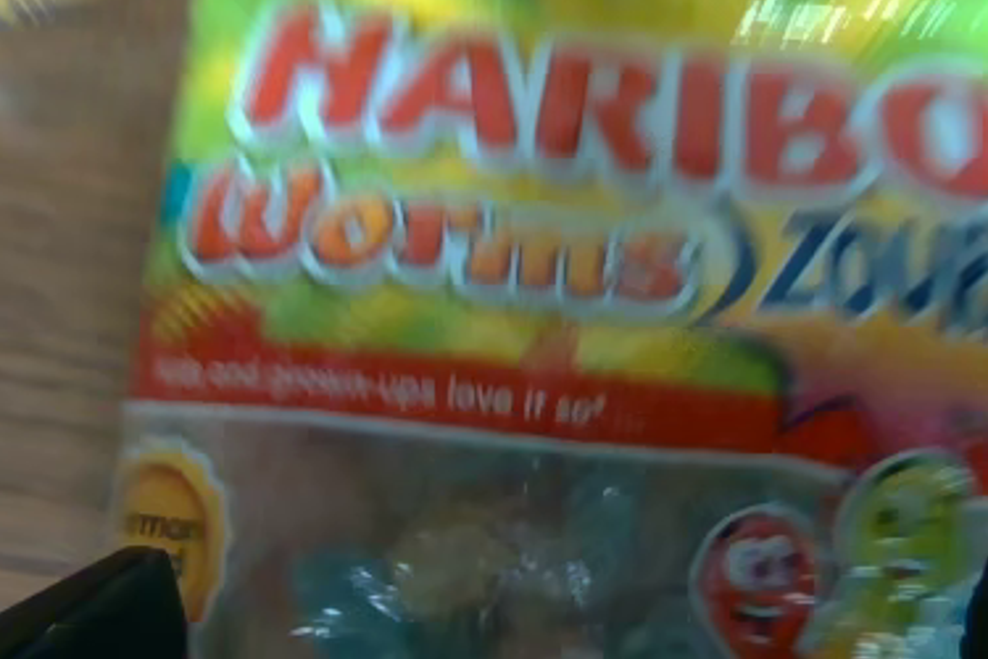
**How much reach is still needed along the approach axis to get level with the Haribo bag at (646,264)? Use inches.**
1.1 inches

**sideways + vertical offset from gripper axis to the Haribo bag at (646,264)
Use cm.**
right by 1.1 centimetres and up by 2.8 centimetres

